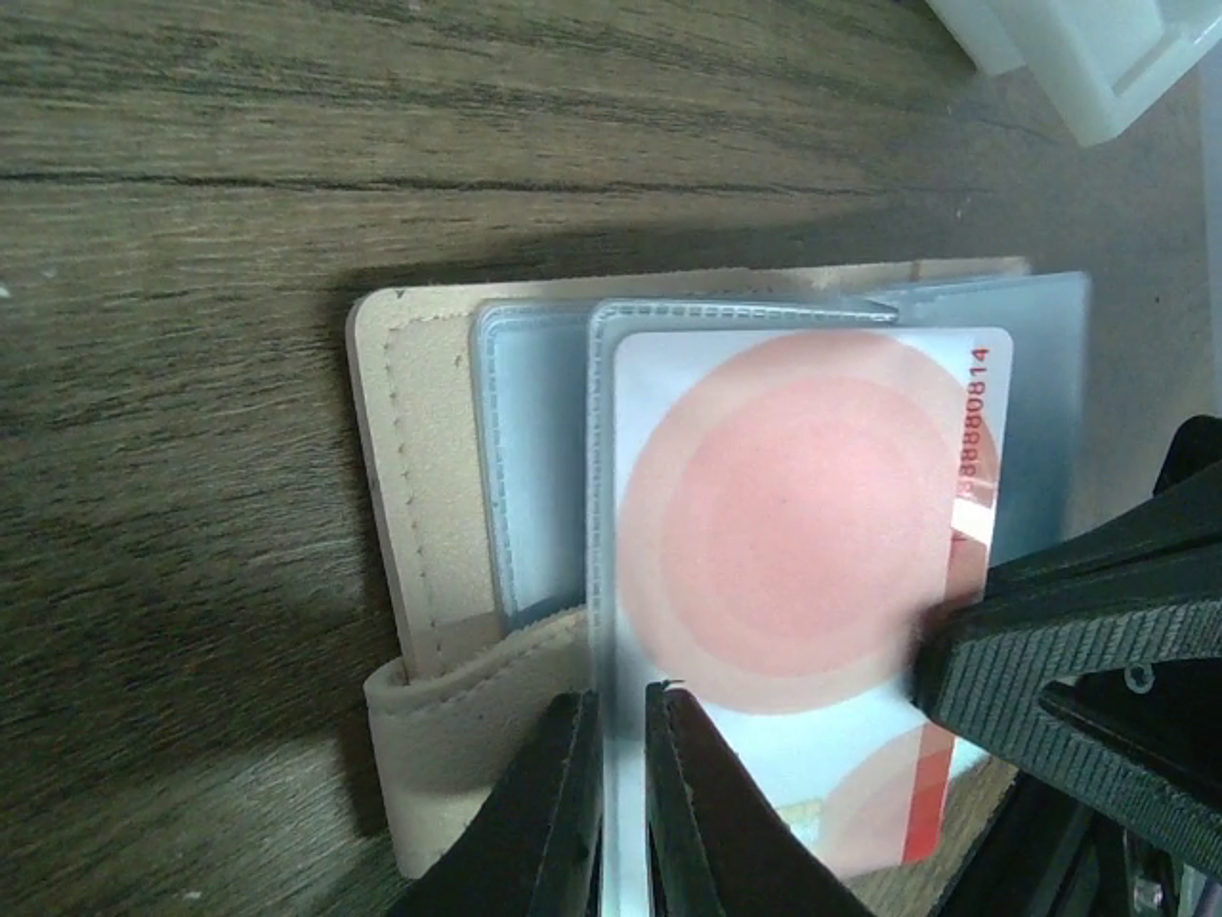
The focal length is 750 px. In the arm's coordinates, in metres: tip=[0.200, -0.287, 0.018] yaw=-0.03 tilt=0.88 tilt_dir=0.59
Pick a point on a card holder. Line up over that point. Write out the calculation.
Card holder: at (411, 478)
Where the gripper would land: (622, 737)
Error right in the picture: about -0.025 m
Error up in the picture: about 0.032 m
Picture right, in the arm's axes = (cos(yaw), sin(yaw)) = (cos(-0.03), sin(-0.03)) = (1.000, -0.030)
Picture up, in the arm's axes = (-sin(yaw), cos(yaw)) = (0.030, 1.000)
Move = error right * picture right + error up * picture up = -0.025 * (1.000, -0.030) + 0.032 * (0.030, 1.000) = (-0.024, 0.033) m
Goal = tip + move = (0.200, -0.287) + (-0.024, 0.033) = (0.176, -0.254) m
Length of the move = sqrt((-0.024)^2 + 0.033^2) = 0.041 m
Lined up to begin with (within 0.02 m)? 0.041 >= 0.02, so no
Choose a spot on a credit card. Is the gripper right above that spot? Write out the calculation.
Credit card: at (783, 554)
Where the gripper would land: (622, 737)
Error right in the picture: about 0.017 m
Error up in the picture: about 0.023 m
Picture right, in the arm's axes = (cos(yaw), sin(yaw)) = (cos(-0.03), sin(-0.03)) = (1.000, -0.030)
Picture up, in the arm's axes = (-sin(yaw), cos(yaw)) = (0.030, 1.000)
Move = error right * picture right + error up * picture up = 0.017 * (1.000, -0.030) + 0.023 * (0.030, 1.000) = (0.018, 0.022) m
Goal = tip + move = (0.200, -0.287) + (0.018, 0.022) = (0.218, -0.265) m
Length of the move = sqrt(0.018^2 + 0.022^2) = 0.028 m
Lined up (within 0.02 m)? 0.028 >= 0.02, so no
